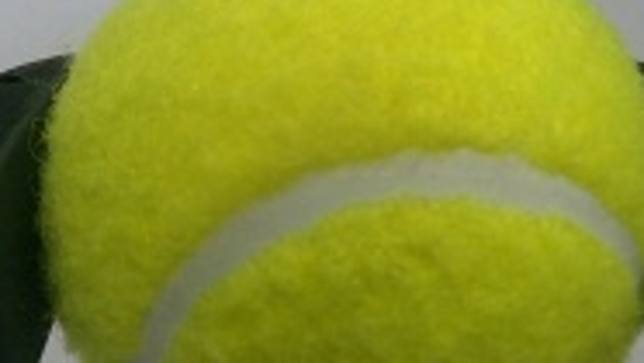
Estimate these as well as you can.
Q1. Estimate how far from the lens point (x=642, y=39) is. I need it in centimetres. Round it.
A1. 29

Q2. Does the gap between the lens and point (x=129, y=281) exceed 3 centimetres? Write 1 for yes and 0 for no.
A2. 1

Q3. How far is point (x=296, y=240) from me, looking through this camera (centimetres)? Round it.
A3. 7

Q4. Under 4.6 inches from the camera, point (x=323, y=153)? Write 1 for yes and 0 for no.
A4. 1

